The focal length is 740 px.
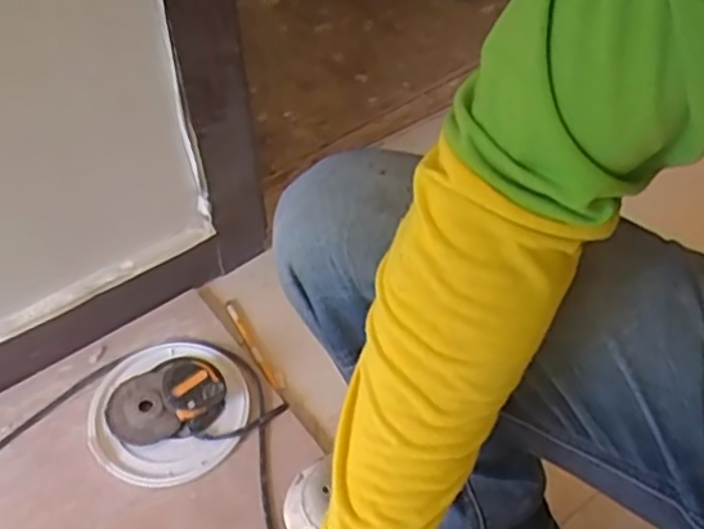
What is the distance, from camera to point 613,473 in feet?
1.53

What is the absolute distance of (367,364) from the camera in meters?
0.40

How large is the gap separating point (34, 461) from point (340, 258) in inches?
21.51

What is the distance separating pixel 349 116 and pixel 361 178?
30.54 inches

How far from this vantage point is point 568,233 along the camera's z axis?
1.194 ft

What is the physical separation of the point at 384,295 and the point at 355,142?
765 millimetres

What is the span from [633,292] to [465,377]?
14.2 cm

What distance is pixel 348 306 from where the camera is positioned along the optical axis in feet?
1.42

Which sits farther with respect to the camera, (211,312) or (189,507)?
(211,312)

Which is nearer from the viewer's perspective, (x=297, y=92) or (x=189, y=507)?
(x=189, y=507)

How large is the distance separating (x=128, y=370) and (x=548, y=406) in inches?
21.58

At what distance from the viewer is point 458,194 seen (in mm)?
351

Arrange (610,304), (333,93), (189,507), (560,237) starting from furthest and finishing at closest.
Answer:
(333,93)
(189,507)
(610,304)
(560,237)

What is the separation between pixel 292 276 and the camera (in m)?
0.44

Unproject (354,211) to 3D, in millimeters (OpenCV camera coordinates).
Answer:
(1, -30, 423)

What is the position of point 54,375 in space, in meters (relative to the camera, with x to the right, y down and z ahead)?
(-0.339, 0.126, 0.847)

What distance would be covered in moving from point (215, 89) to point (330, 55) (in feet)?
1.86

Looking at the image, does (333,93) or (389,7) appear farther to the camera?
(389,7)

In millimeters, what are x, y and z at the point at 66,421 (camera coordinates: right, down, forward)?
(-319, 175, 828)

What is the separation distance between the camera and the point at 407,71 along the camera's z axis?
1.27 meters

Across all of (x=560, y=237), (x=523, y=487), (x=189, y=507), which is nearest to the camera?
(x=560, y=237)

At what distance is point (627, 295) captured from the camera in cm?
44.2

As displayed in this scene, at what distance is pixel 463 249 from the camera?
0.35m
